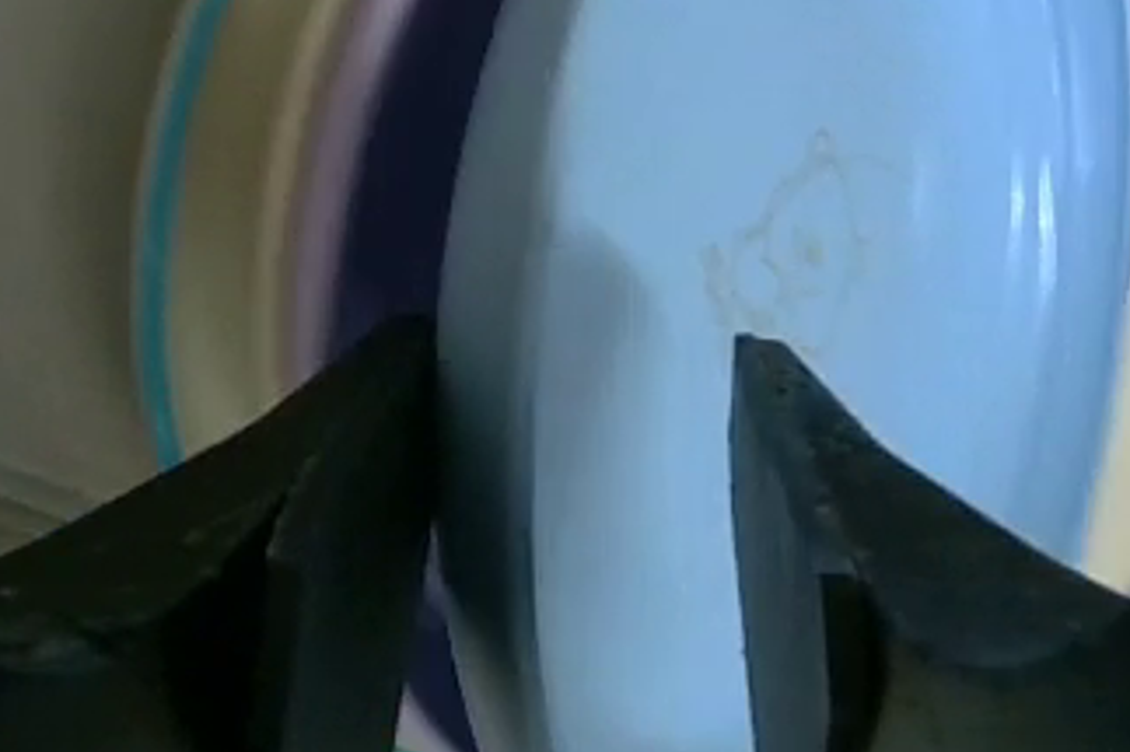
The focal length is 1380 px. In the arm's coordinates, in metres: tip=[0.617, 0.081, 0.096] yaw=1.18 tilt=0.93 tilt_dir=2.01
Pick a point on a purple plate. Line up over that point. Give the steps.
Purple plate: pixel (390, 162)
Where the gripper would land: (554, 349)
Gap right in the picture ≈ -0.018 m
Gap up in the picture ≈ 0.023 m
Picture right, in the arm's axes = (cos(yaw), sin(yaw)) = (cos(1.18), sin(1.18)) = (0.381, 0.925)
Picture up, in the arm's axes = (-sin(yaw), cos(yaw)) = (-0.925, 0.381)
Move = gap right × picture right + gap up × picture up = -0.018 × (0.381, 0.925) + 0.023 × (-0.925, 0.381) = (-0.028, -0.008) m
Goal = tip + move = (0.617, 0.081) + (-0.028, -0.008) = (0.589, 0.073) m
Distance to move = √((-0.028)² + (-0.008)²) = 0.029 m
Lined up before moving (within 0.02 m)? 0.029 ≥ 0.02, so no
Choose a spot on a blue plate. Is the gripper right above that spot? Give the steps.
Blue plate: pixel (844, 162)
Where the gripper would land: (554, 349)
Gap right in the picture ≈ 0.068 m
Gap up in the picture ≈ 0.008 m
Picture right, in the arm's axes = (cos(yaw), sin(yaw)) = (cos(1.18), sin(1.18)) = (0.381, 0.925)
Picture up, in the arm's axes = (-sin(yaw), cos(yaw)) = (-0.925, 0.381)
Move = gap right × picture right + gap up × picture up = 0.068 × (0.381, 0.925) + 0.008 × (-0.925, 0.381) = (0.019, 0.066) m
Goal = tip + move = (0.617, 0.081) + (0.019, 0.066) = (0.636, 0.147) m
Distance to move = √(0.019² + 0.066²) = 0.069 m
Lined up (within 0.02 m)? 0.069 ≥ 0.02, so no
